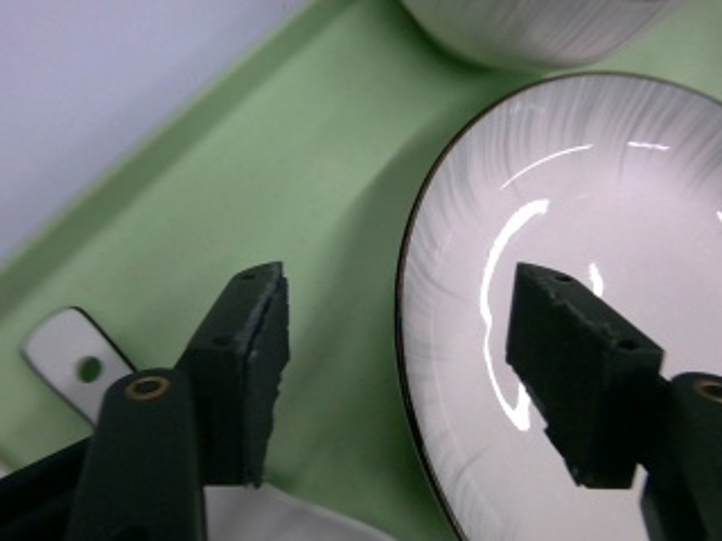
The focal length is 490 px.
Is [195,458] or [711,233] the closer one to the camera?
[195,458]

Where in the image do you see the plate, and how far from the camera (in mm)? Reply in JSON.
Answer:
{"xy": [671, 226], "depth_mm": 187}

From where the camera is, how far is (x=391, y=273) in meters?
0.159

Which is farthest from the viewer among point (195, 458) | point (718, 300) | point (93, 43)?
point (718, 300)

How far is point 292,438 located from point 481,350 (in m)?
0.064

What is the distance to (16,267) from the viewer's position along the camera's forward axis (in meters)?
0.124

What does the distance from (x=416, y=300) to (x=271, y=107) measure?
0.272 feet

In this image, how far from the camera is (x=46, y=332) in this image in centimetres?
12.7

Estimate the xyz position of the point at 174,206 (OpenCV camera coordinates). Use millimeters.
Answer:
(-57, -20, 148)

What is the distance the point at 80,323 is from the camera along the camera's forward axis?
0.130 m

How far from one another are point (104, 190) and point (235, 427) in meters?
0.097

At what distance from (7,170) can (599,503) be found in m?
0.207

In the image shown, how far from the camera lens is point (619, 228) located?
0.598ft

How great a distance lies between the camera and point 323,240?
6.17 inches

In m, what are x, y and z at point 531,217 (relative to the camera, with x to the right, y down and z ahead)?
(0.059, -0.019, 0.172)

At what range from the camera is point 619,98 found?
171 millimetres

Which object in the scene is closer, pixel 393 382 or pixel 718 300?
pixel 393 382

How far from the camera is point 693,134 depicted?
0.583 feet
